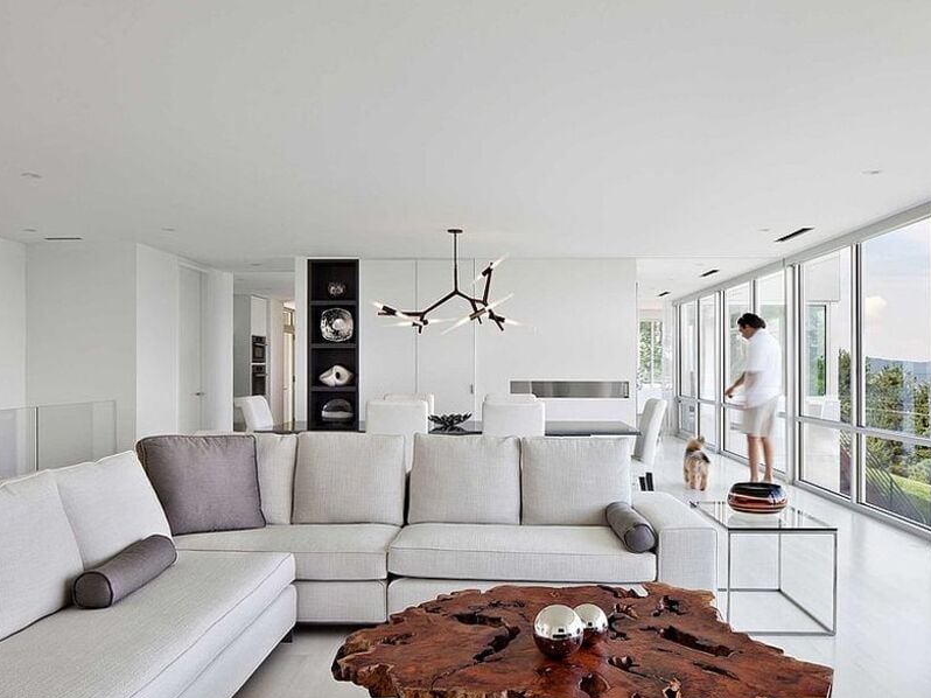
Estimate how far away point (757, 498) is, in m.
3.812
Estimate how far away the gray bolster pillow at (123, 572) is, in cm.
262.7
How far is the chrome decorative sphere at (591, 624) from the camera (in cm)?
217.4
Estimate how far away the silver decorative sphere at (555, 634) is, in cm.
209.4
